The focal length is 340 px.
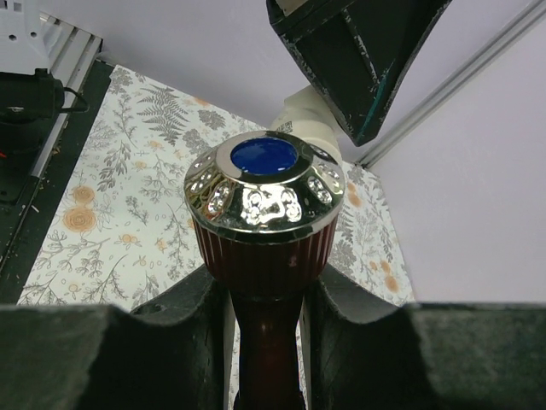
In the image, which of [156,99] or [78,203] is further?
[156,99]

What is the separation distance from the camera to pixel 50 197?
0.452 m

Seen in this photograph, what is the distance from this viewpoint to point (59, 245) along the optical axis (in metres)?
0.420

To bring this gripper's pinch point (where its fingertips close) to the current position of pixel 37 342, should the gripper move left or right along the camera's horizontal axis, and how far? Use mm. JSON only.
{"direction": "left", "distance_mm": 20}

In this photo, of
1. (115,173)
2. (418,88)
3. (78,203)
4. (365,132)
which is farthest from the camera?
(418,88)

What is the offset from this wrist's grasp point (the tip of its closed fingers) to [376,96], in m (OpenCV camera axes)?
(0.051, -0.069, 0.007)

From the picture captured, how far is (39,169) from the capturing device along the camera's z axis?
0.459 metres

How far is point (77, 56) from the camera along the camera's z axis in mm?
602

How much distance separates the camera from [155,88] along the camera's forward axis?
66.5cm

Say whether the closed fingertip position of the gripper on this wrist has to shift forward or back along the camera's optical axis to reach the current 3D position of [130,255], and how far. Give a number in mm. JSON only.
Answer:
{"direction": "forward", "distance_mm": 311}

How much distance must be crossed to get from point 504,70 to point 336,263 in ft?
1.740

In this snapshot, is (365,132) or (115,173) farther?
(115,173)

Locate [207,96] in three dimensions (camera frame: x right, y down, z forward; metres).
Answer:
(-0.150, -0.258, 0.784)

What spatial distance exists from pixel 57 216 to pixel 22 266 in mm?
76

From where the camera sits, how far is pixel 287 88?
77.8 centimetres

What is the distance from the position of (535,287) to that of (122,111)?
77.0 centimetres

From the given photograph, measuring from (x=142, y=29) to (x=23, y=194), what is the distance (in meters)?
0.405

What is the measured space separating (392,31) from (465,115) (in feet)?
2.413

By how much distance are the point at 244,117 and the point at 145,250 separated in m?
0.474

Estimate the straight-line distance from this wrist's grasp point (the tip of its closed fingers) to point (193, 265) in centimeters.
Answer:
37.8

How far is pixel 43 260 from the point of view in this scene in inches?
15.82

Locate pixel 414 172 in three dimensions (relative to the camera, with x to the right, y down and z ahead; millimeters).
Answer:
(358, -85, 836)

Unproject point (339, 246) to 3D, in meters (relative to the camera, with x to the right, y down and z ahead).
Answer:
(0.141, 0.084, 0.698)

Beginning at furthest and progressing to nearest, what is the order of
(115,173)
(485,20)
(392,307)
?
1. (485,20)
2. (115,173)
3. (392,307)

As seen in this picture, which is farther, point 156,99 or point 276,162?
point 156,99

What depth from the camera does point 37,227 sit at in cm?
42.3

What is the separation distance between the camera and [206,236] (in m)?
0.078
